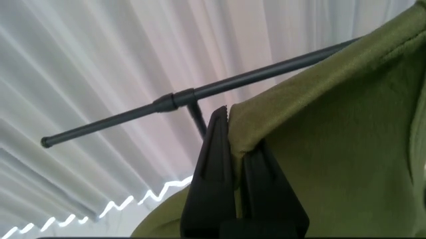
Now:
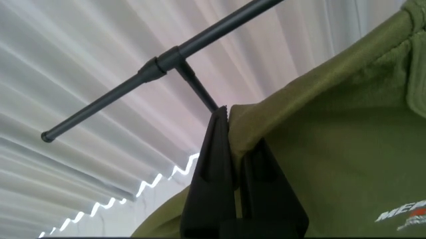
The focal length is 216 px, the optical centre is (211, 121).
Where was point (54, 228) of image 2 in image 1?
out of view
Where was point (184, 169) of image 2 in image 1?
[157, 195]
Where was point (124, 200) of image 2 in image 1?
[86, 218]
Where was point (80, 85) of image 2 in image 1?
[76, 93]
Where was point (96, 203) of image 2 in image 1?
[52, 218]
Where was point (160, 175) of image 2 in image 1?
[131, 197]
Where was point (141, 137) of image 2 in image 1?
[122, 156]
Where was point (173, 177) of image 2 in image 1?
[144, 202]
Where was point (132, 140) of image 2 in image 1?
[112, 157]
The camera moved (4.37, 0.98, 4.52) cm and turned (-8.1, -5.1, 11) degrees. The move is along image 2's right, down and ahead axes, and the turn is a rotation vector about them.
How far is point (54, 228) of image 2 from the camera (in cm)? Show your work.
In image 1: out of view, so can't triangulate
Depth by eye ≈ 193.5 cm
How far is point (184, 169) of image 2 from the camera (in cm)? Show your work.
In image 1: (157, 195)
Lens distortion: small
Without the rotation = (157, 195) rotated by (8.1, 5.1, -11) degrees = (190, 168)
Disparity in x = 190 - 184 = 6 px, too small to triangulate
Depth by eye ≈ 167.2 cm
